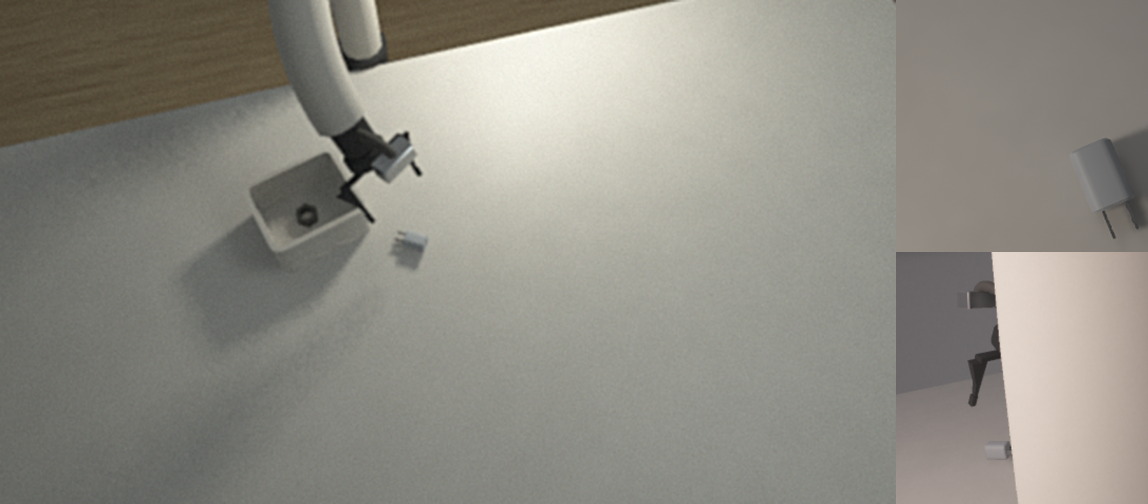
Between point x=1088, y=243 and point x=942, y=87, the one more in the foreground is point x=1088, y=243.
Between point x=937, y=213 and the charger at x=1102, y=178, the one more in the foreground is the charger at x=1102, y=178.
From the lens, point x=982, y=73 is about 24 centimetres away.
The range from the camera to point x=995, y=198 is 23 centimetres.
Measured in 3D, the distance from point x=937, y=213 to the charger at x=1102, y=178 is 10 centimetres.
Point x=906, y=110 has a depth from the camera of 25 centimetres.
